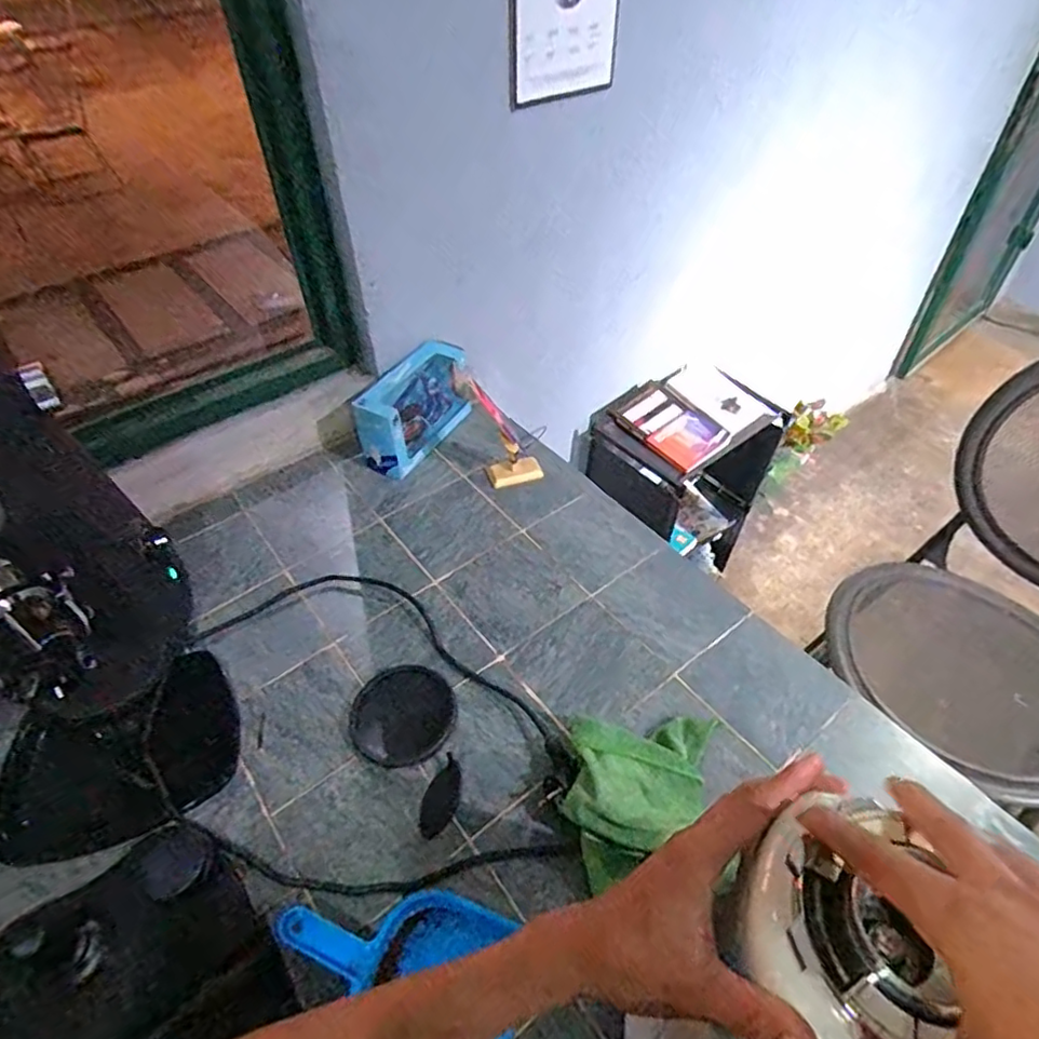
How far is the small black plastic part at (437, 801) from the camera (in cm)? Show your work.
Edges: (459, 764), (423, 837)
Real size ≈ 8.6 cm
Size in pixels = √((459 − 423)² + (837 − 764)²) = 81 px
Focal length ≈ 640 px
Depth = focal length × real size ÷ size in pixels = 640 × 8.6 ÷ 81 = 68.0 cm
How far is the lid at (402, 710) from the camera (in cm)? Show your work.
Edges: (348, 716), (457, 716)
Real size ≈ 12.4 cm
Size in pixels = 457 − 348 = 109 px
Depth = focal length × real size ÷ size in pixels = 640 × 12.4 ÷ 109 = 72.8 cm
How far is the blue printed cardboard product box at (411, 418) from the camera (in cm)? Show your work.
Edges: (360, 448), (466, 358)
Real size ≈ 22.5 cm
Size in pixels = √((466 − 360)² + (448 − 358)²) = 139 px
Depth = focal length × real size ÷ size in pixels = 640 × 22.5 ÷ 139 = 103.6 cm
